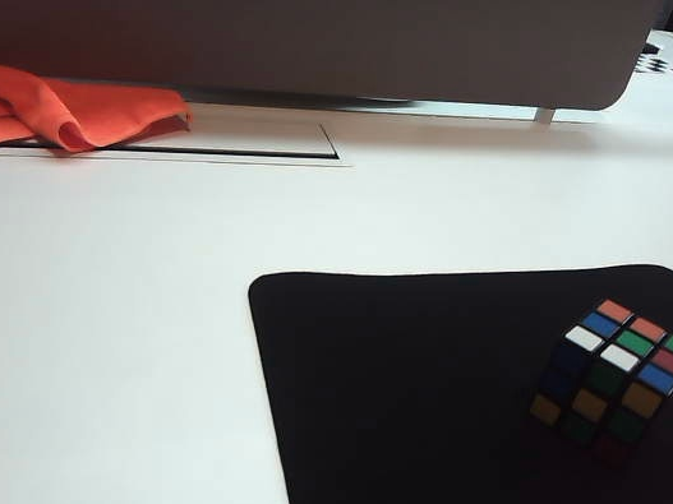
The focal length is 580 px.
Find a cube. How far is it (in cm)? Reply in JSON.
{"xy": [614, 369], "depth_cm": 29.0}
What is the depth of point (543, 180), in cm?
62.6
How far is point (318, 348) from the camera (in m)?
0.35
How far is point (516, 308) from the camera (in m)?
0.42
